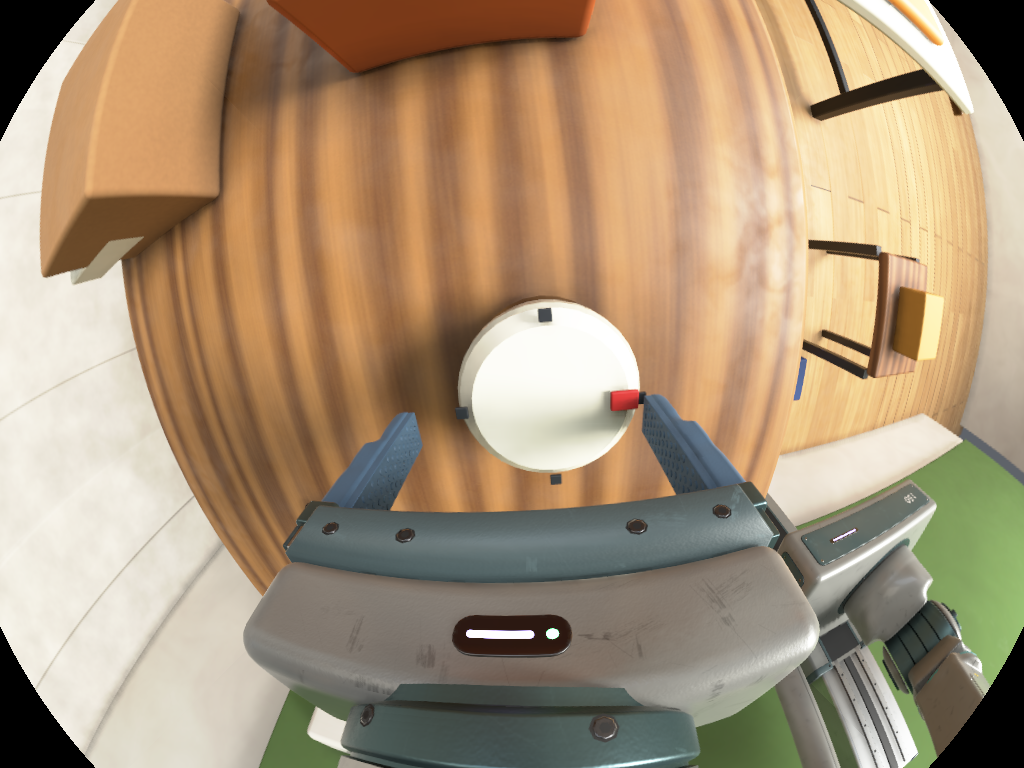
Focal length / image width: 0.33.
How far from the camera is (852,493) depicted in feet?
2.72

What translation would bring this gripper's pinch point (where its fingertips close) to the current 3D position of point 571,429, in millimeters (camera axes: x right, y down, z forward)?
(21, 4, 3)

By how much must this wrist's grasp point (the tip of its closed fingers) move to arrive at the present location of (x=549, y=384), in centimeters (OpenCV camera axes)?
(0.9, -1.8, -0.5)

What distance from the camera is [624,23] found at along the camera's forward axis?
0.13 m

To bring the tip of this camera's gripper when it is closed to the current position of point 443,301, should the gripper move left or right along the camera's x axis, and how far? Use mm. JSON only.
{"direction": "left", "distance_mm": 51}

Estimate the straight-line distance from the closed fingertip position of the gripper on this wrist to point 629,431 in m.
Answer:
0.11

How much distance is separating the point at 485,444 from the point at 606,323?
0.281 ft

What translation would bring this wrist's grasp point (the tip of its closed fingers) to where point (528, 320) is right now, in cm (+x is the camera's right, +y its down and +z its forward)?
(-0.1, -4.7, -1.2)

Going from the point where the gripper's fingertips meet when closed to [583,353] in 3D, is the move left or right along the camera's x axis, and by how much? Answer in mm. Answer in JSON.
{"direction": "right", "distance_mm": 24}

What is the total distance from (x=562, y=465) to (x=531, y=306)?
0.270 ft

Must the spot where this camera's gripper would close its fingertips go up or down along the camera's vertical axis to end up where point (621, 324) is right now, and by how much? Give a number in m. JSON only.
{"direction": "up", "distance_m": 0.056}

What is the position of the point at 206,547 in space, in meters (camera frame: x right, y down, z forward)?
(-1.217, 0.651, 0.858)

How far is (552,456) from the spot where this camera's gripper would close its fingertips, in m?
0.02

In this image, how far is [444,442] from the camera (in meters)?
0.24

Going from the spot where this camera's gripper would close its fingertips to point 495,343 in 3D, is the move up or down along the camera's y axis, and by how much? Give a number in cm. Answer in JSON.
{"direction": "up", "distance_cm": 3.7}

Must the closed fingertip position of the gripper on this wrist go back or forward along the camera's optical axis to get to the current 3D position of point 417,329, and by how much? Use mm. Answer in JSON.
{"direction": "forward", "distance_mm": 51}

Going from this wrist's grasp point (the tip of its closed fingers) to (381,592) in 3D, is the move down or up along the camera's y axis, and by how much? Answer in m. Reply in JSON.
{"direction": "down", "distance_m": 0.021}

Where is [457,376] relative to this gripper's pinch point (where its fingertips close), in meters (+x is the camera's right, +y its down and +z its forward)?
(-0.045, -0.024, 0.062)

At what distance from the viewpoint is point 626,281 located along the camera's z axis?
197 mm

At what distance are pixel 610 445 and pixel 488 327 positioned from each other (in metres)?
0.09
